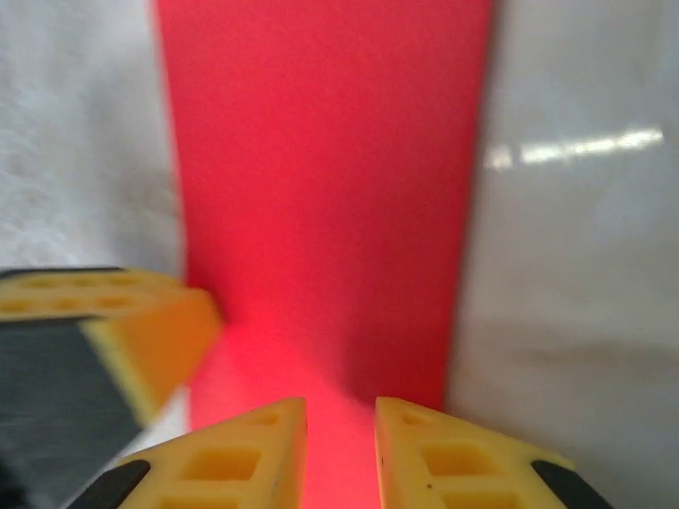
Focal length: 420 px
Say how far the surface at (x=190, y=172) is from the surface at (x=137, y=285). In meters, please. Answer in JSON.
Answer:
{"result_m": 0.038}
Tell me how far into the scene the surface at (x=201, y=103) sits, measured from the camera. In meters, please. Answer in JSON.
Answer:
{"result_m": 0.115}
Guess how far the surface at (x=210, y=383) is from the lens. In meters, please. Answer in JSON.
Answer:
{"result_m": 0.151}
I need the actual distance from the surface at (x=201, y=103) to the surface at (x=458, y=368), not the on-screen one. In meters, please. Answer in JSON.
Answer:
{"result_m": 0.095}
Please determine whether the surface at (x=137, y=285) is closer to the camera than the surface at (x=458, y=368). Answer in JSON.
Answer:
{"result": false}
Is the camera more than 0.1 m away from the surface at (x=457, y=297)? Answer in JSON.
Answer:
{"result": false}
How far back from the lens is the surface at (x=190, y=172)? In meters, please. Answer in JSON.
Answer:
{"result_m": 0.127}
